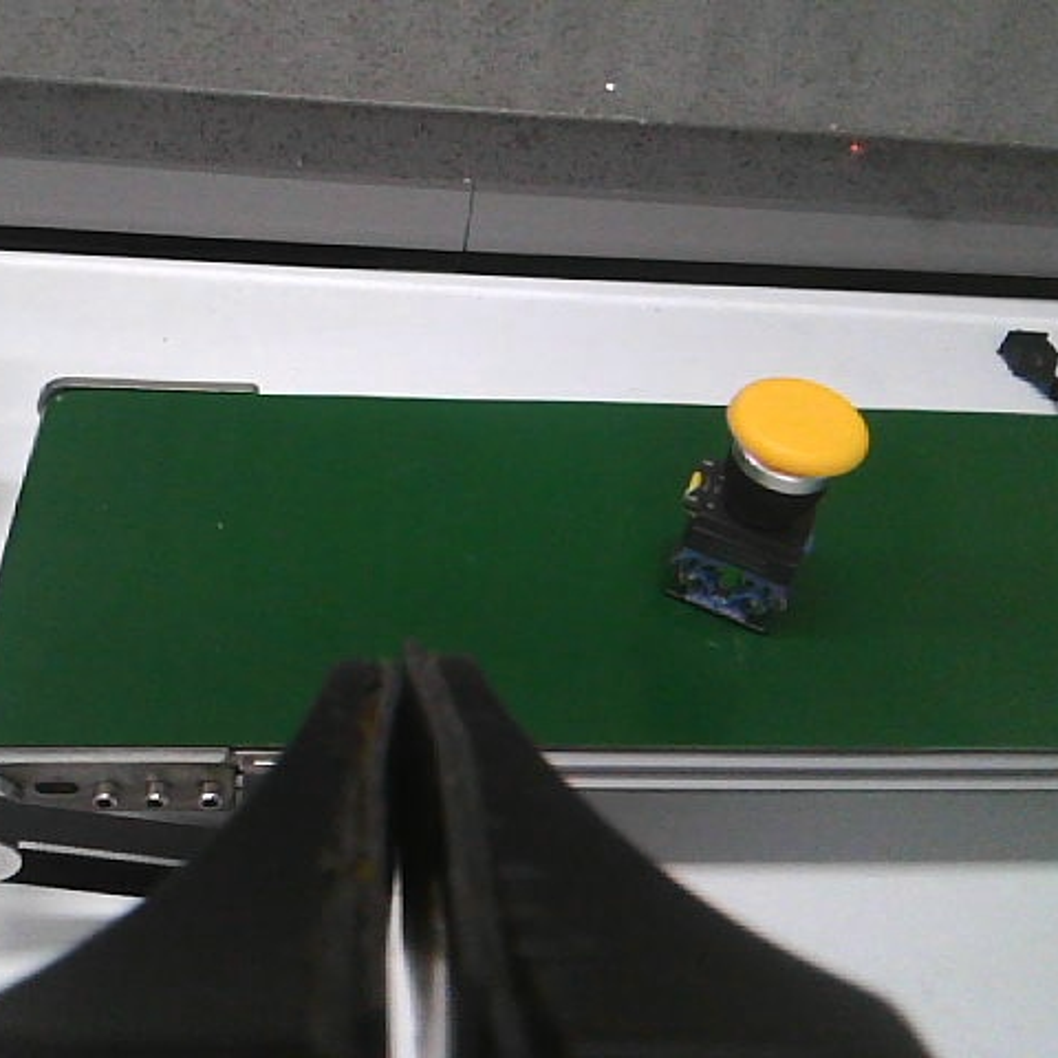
[request] Which one is less deep in the scene, the small black connector or the yellow button at (796, 424)?
[reply] The yellow button.
[request] In this image, is the yellow button at (796, 424) narrower than 72 millimetres? True or false?
[reply] True.
